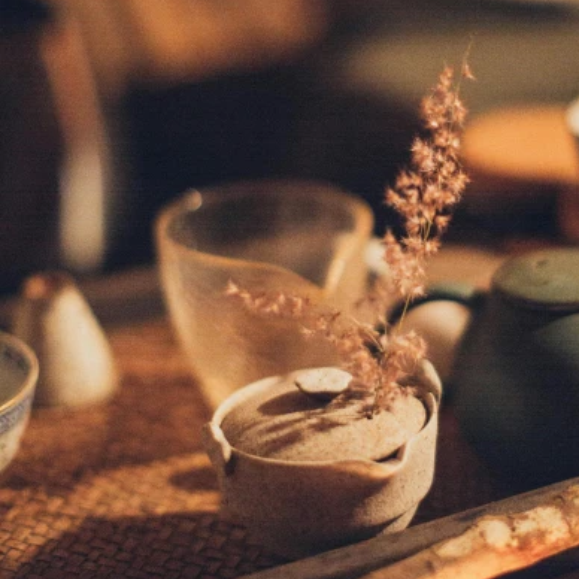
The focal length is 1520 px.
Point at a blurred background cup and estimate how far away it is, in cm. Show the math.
Pixel: (257, 266)
Edges: (182, 346), (337, 191)
Apparent size = √((337 − 182)² + (346 − 191)²) = 219 px
Actual size ≈ 11.1 cm
Depth = focal length × actual size / apparent size = 1520 × 11.1 / 219 = 77.0 cm
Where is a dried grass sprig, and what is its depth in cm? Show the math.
Pixel: (403, 258)
Edges: (349, 396), (466, 55)
Apparent size = √((466 − 349)² + (396 − 55)²) = 361 px
Actual size ≈ 15.4 cm
Depth = focal length × actual size / apparent size = 1520 × 15.4 / 361 = 64.8 cm
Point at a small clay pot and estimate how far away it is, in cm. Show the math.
Pixel: (321, 460)
Edges: (217, 472), (434, 445)
Apparent size = √((434 − 217)² + (472 − 445)²) = 219 px
Actual size ≈ 9.2 cm
Depth = focal length × actual size / apparent size = 1520 × 9.2 / 219 = 63.9 cm
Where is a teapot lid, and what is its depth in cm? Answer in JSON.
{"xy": [563, 278], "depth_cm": 69.5}
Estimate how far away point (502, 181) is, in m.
0.950
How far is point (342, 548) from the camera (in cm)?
63.7
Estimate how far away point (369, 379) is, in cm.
64.9
